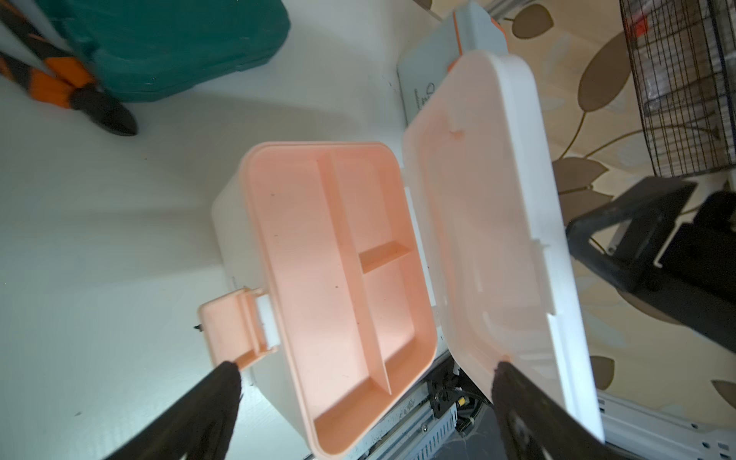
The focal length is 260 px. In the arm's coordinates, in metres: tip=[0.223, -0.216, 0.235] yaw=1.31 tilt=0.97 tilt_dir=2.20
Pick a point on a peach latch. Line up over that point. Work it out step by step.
Peach latch: at (235, 322)
Spot straight below the gripper: (262, 339)
Offset right in the picture: about -0.015 m
Offset up in the picture: about 0.009 m
Picture right, in the arm's axes = (cos(yaw), sin(yaw)) = (cos(1.31), sin(1.31)) = (0.258, 0.966)
Picture up, in the arm's axes = (-sin(yaw), cos(yaw)) = (-0.966, 0.258)
Move = offset right * picture right + offset up * picture up = -0.015 * (0.258, 0.966) + 0.009 * (-0.966, 0.258) = (-0.013, -0.012) m
Target = tip + move = (0.223, -0.216) + (-0.013, -0.012) = (0.210, -0.228) m
Length of the move = sqrt((-0.013)^2 + (-0.012)^2) = 0.018 m
Already lined up (within 0.02 m)? 0.018 < 0.02, so yes
